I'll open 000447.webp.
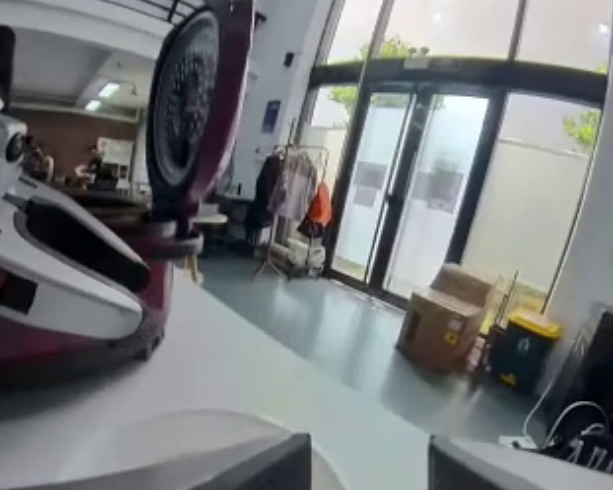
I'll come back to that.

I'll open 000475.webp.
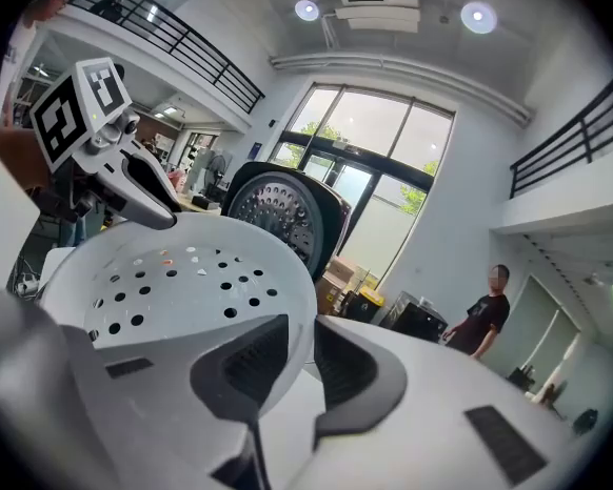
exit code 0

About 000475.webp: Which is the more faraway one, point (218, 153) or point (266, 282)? point (218, 153)
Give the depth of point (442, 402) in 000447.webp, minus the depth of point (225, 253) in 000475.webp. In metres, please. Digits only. 1.33
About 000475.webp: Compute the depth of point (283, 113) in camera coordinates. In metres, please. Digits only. 3.16
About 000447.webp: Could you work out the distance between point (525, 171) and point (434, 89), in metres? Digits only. 1.30
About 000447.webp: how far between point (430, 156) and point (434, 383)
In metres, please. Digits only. 2.22
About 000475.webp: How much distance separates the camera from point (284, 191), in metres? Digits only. 0.26
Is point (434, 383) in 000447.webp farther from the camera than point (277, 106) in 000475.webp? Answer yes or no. No.
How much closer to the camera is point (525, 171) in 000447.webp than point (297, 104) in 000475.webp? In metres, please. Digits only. 1.02
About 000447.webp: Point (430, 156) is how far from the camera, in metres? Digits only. 2.86
